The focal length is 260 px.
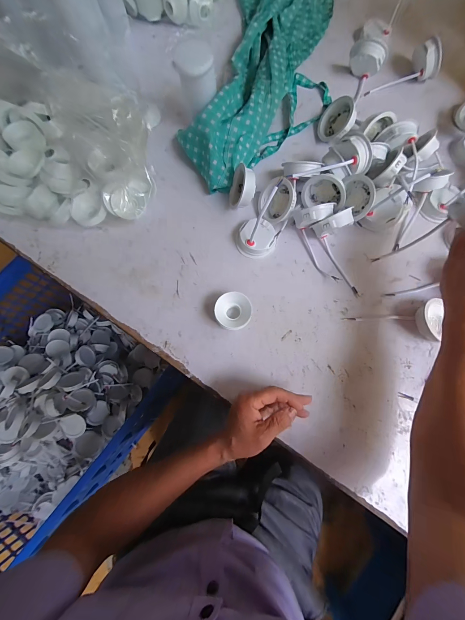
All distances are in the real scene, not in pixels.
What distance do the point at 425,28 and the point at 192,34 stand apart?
512 millimetres

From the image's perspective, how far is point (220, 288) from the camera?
44.4cm

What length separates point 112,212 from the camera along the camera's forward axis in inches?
17.44

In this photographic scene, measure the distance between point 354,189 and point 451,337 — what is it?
281 millimetres

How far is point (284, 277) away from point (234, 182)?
0.632 feet

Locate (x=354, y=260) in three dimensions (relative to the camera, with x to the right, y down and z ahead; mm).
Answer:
(211, -86, 449)

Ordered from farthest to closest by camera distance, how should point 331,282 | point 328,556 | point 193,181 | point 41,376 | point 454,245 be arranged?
1. point 328,556
2. point 41,376
3. point 193,181
4. point 331,282
5. point 454,245

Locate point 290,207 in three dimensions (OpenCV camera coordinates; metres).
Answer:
(0.094, -0.167, 0.423)

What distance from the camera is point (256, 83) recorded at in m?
0.49

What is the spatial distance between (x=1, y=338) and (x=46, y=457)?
1.549 ft

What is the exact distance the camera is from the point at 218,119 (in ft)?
1.44

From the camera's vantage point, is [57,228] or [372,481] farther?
[57,228]

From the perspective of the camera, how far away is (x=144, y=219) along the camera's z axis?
0.47 metres

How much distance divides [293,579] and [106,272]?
22.89 inches

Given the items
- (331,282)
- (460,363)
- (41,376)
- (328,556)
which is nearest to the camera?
(460,363)

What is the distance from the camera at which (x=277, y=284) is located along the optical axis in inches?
17.40

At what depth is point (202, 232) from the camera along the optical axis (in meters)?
0.47

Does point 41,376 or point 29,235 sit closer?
point 29,235

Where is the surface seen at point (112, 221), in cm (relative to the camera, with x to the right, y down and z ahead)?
(-21.6, -16.0, 46.7)

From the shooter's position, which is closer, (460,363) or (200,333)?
(460,363)

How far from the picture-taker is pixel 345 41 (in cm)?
57.4

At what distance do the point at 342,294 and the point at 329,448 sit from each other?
9.37 inches

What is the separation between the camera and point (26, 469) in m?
0.84
